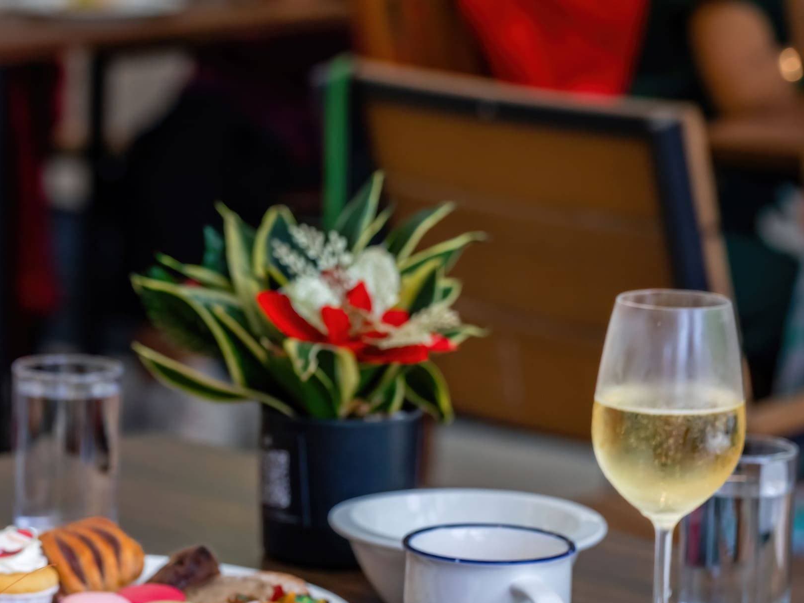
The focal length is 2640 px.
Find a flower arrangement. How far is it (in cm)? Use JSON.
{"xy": [313, 312], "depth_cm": 166.6}
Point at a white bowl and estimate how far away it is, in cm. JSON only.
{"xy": [447, 507], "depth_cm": 164.4}
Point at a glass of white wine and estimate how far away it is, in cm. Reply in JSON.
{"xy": [667, 439], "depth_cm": 143.0}
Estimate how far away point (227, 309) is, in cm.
175.9
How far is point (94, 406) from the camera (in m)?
1.76
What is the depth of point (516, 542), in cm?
147.5
